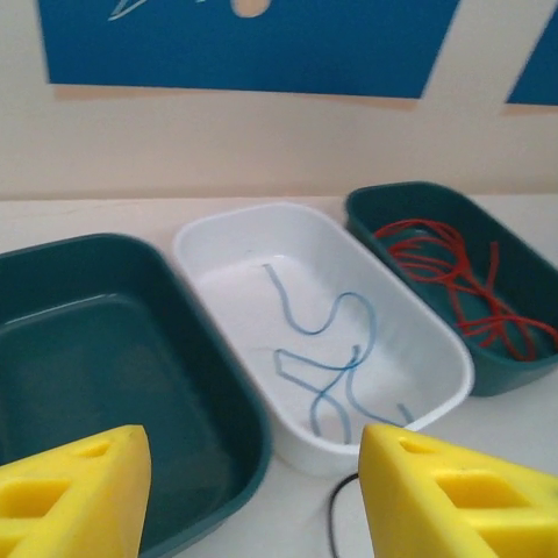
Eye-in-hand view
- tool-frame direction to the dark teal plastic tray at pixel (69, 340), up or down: down
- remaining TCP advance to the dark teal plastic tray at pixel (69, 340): 241 mm
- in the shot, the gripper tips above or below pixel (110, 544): above
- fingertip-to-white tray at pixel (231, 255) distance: 364 mm
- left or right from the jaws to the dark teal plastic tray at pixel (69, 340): left
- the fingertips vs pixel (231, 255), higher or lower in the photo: lower
